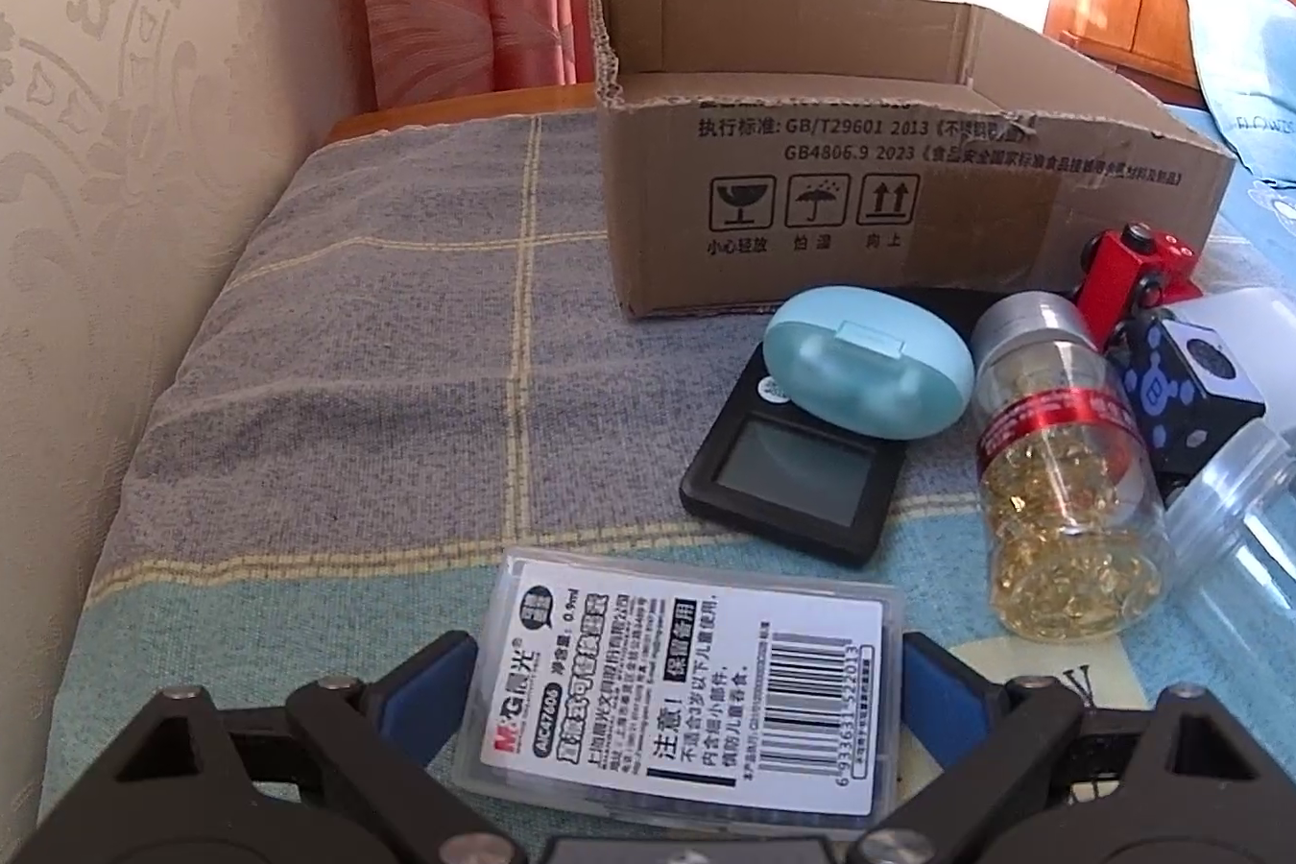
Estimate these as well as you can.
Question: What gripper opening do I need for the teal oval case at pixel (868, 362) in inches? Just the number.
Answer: 2

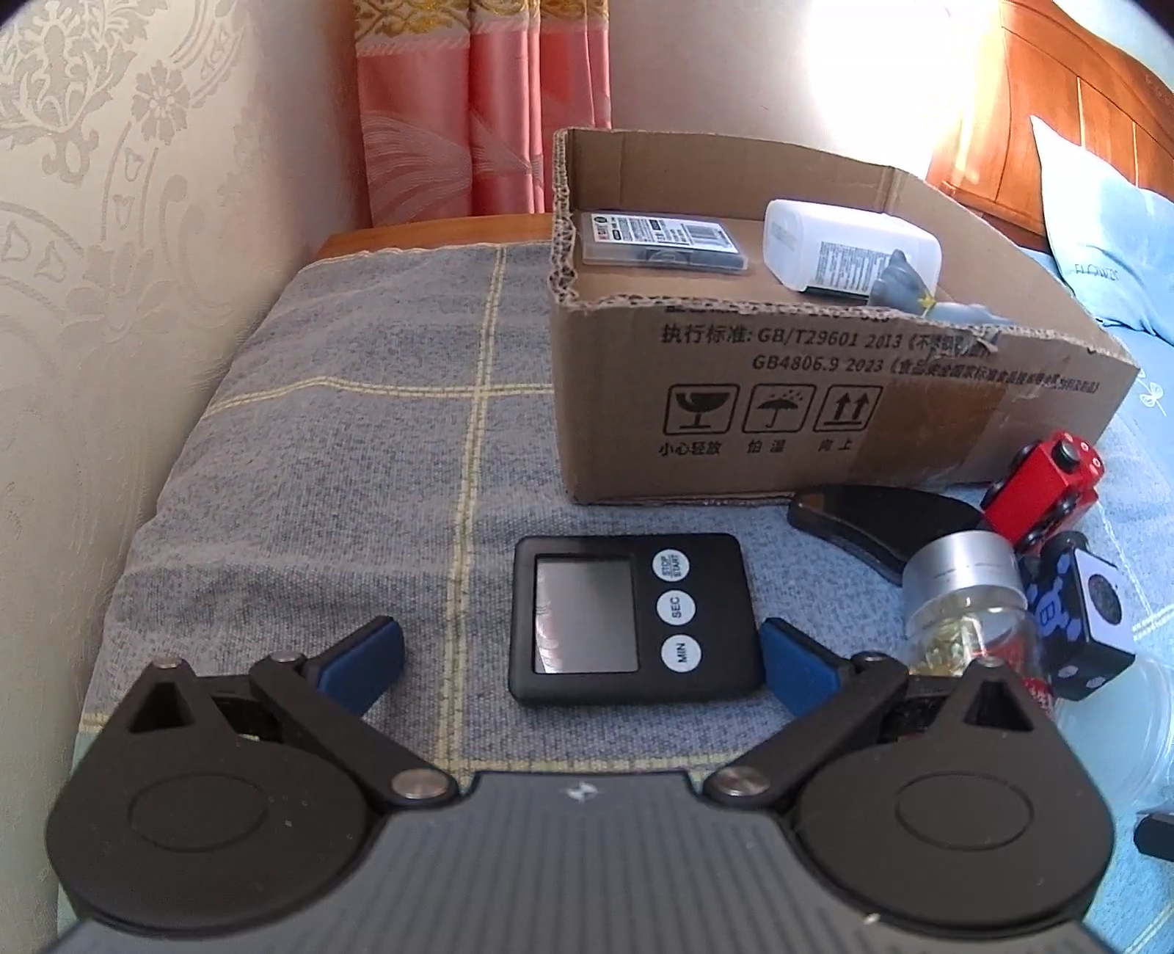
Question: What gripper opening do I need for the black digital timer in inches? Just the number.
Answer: 3

